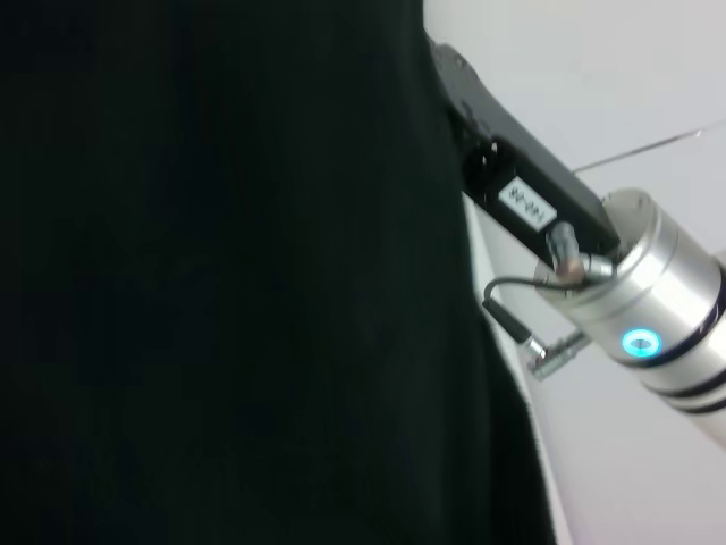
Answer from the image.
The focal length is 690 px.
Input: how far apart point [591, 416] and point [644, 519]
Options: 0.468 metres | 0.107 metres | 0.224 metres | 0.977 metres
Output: 0.107 metres
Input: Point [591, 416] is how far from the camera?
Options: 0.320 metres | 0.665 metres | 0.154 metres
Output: 0.665 metres
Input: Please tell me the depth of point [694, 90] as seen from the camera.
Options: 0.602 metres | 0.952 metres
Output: 0.602 metres
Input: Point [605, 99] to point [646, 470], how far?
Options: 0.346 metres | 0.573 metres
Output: 0.346 metres
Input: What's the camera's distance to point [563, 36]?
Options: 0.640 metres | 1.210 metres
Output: 0.640 metres
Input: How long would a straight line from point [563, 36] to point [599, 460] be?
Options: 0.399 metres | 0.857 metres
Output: 0.399 metres
